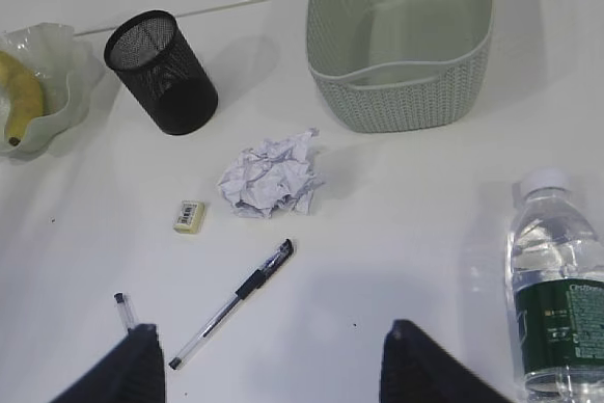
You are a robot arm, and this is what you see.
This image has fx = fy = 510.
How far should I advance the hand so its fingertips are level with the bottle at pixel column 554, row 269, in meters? About 0.186 m along the axis.
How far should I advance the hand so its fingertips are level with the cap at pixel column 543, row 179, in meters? About 0.251 m along the axis.
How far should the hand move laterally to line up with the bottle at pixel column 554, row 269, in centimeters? About 18.7 cm right.
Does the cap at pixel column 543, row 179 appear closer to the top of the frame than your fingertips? Yes.
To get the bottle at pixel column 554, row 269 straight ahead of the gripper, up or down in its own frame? Go down.
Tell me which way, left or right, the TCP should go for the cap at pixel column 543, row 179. Right, judging by the image.
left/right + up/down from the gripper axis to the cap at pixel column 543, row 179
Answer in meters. Shift 0.205 m right and 0.049 m down.
